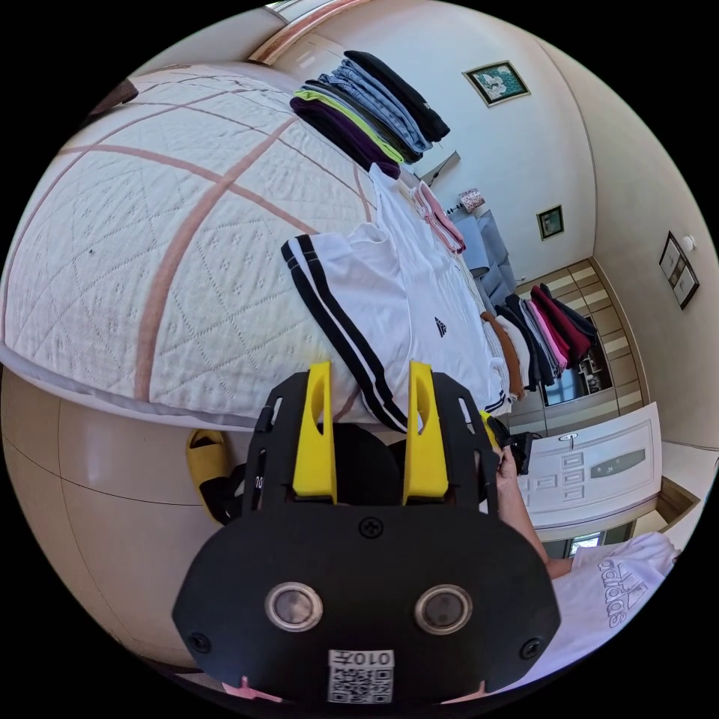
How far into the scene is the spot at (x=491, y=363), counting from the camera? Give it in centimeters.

The camera sees the spot at (x=491, y=363) at a depth of 64.8 centimeters.

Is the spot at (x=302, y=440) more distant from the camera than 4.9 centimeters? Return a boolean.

true

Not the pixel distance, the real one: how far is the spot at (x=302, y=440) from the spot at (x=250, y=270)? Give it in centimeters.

The distance separating the spot at (x=302, y=440) and the spot at (x=250, y=270) is roughly 13.5 centimeters.

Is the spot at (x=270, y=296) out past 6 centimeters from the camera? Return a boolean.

true

